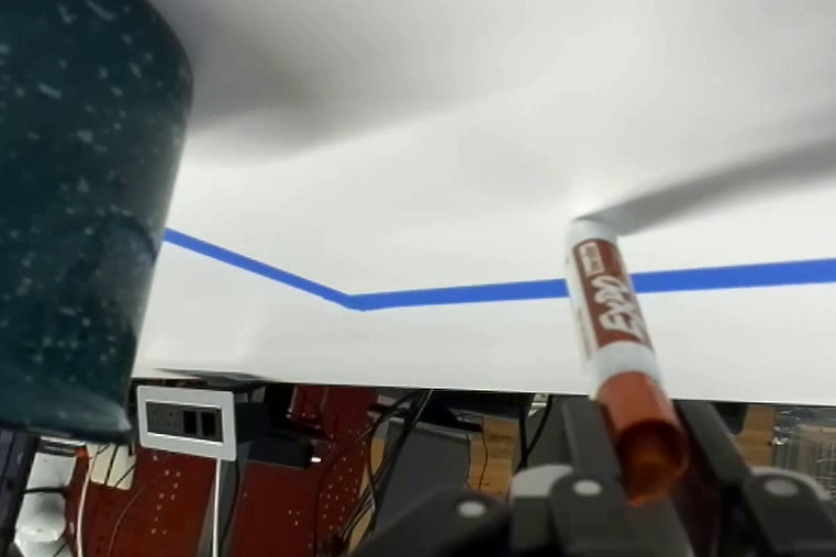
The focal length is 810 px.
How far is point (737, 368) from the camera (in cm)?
43.3
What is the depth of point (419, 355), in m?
0.57
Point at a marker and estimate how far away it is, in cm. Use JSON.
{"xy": [645, 431], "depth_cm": 15.5}
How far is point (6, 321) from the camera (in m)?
0.14
